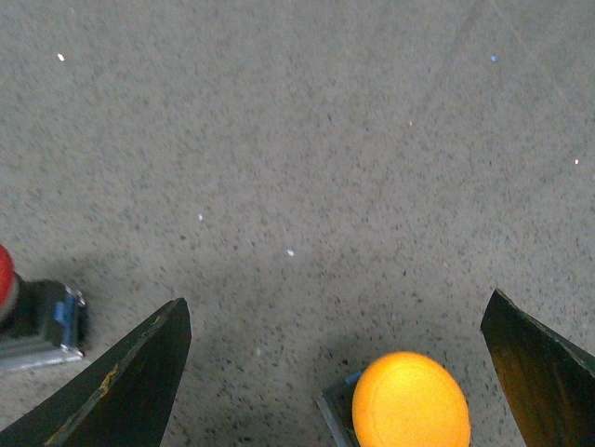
the surface at column 561, row 267 to the surface at column 580, row 100 dist ... 19 cm
straight-line distance the surface at column 41, row 53 to the surface at column 434, row 215 ... 31 cm
direct distance the surface at column 459, row 236–the surface at column 262, row 300 ... 13 cm
deeper object, the surface at column 262, row 300 vs the surface at column 41, row 53 ... the surface at column 41, row 53
depth at the surface at column 434, row 215 ... 25 cm
the surface at column 65, row 336 distance to camera ... 16 cm
measured depth of the surface at column 580, row 100 ... 33 cm
